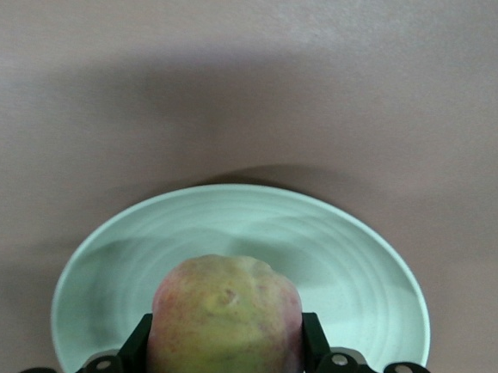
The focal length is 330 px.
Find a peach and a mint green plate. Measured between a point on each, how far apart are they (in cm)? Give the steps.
Peach: at (225, 341), depth ≈ 12.0 cm
Mint green plate: at (351, 278), depth ≈ 20.5 cm
Offset in the image plane ≈ 7.1 cm
Depth offset = 20.5 - 12.0 = 8.5 cm
Straight-line distance = sqrt(offset in the image plane^2 + depth offset^2) = sqrt(7.1^2 + 8.5^2) = 11.1 cm
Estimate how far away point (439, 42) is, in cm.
15.8
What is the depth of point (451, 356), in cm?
23.4
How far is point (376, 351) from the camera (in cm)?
22.0
